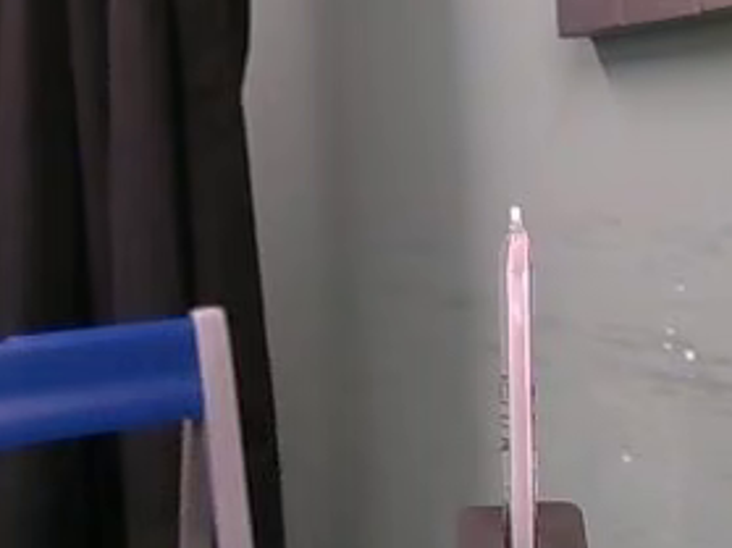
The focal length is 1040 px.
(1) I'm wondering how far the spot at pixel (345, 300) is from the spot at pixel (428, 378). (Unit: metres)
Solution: 0.21
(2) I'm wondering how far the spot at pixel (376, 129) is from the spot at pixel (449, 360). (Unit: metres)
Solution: 0.31
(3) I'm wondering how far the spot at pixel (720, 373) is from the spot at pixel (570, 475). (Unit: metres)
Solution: 0.24
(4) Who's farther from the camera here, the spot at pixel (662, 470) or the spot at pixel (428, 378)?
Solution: spot at pixel (428, 378)
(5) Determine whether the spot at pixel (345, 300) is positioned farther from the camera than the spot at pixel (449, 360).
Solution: yes
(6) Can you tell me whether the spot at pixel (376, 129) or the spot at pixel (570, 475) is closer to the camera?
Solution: spot at pixel (570, 475)
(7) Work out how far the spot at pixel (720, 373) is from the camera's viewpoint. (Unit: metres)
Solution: 0.87
